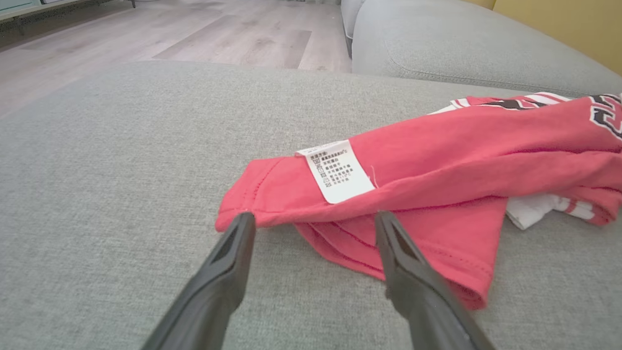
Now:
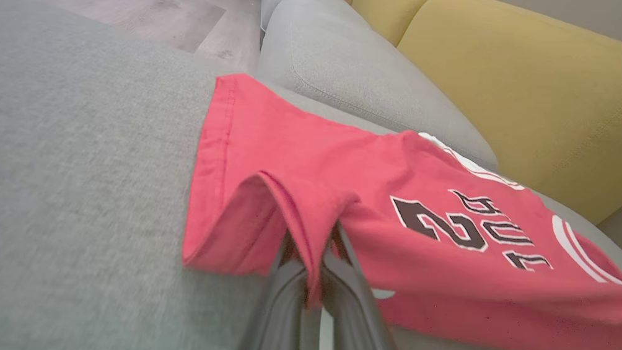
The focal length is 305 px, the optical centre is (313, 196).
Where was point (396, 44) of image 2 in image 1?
[492, 7]
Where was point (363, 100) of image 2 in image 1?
[468, 70]
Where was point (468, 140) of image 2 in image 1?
[602, 83]
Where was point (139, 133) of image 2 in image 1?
[309, 126]
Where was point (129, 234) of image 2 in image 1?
hidden
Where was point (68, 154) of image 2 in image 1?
[275, 145]
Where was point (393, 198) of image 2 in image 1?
hidden
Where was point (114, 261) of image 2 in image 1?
hidden
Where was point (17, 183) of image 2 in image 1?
hidden
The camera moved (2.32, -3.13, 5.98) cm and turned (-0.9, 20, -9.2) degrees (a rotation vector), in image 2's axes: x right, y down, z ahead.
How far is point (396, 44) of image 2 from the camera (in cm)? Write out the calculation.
Same point in image 1: (492, 7)
Lens distortion: too large to triangulate
Depth by eye ≈ 153.9 cm
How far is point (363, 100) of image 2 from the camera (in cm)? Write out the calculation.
Same point in image 1: (468, 70)
Lens distortion: small
With the camera's turn undone = (468, 70) rotated by (0.9, -20, 9.2) degrees = (367, 94)
Shift in y = 94 - 100 = -6 px, too small to triangulate
Depth by eye ≈ 56.8 cm
